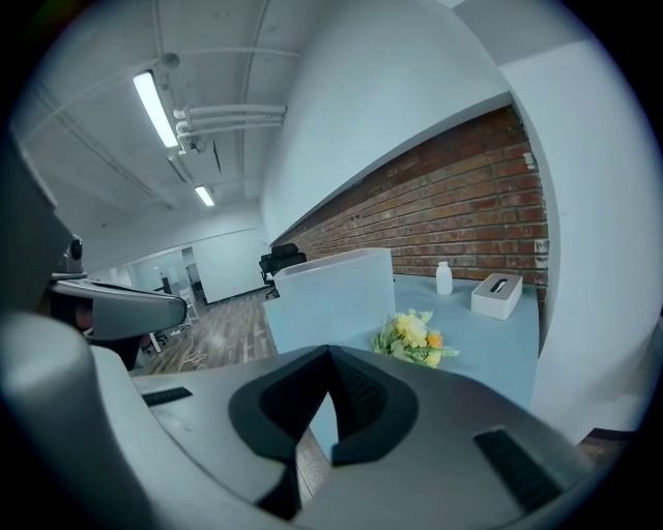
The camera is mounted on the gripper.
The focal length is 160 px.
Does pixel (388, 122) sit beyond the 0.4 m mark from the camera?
Yes.
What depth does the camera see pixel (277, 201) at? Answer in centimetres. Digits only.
251.5
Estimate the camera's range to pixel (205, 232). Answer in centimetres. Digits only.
364.0
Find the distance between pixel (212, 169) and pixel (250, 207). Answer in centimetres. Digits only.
177.2
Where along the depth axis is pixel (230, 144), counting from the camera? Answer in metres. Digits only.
1.948
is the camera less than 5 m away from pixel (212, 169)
Yes.
